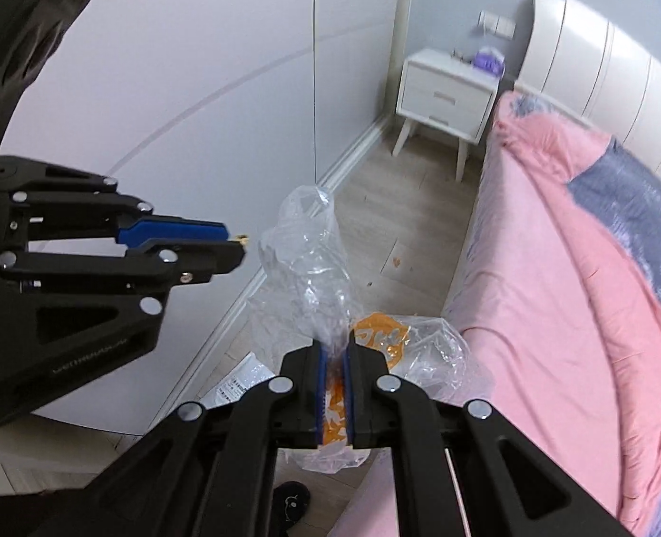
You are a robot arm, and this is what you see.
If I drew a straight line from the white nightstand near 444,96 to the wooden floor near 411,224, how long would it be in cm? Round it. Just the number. 58
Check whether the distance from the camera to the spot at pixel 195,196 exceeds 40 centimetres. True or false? True
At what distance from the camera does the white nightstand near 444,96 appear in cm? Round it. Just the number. 100
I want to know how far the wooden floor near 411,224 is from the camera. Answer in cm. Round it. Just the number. 116
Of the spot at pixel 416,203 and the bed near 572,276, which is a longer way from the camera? spot at pixel 416,203
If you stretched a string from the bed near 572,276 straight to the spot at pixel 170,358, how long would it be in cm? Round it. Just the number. 98
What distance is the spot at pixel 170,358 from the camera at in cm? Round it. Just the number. 66
